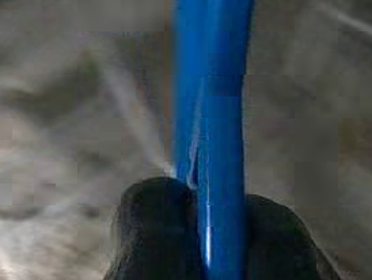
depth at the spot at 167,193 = 3.2in.
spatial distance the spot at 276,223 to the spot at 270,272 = 0.3in.
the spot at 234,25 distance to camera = 2.9in.
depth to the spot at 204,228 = 2.8in.
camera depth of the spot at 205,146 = 2.9in.
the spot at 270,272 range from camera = 2.6in.
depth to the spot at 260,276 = 2.6in.
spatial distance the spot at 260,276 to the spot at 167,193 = 0.8in.
